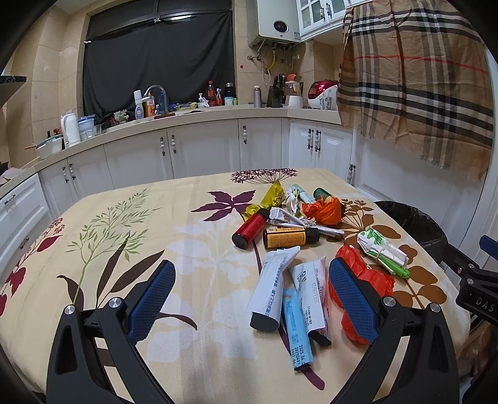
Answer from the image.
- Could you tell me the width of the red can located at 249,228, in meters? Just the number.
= 0.026
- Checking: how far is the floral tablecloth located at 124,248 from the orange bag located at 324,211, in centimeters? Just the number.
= 29.7
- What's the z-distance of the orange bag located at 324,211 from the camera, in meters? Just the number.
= 0.261
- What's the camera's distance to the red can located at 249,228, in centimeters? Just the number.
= 23.9
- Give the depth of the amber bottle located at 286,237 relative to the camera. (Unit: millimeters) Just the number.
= 226
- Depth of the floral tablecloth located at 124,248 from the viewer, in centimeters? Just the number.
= 23.2
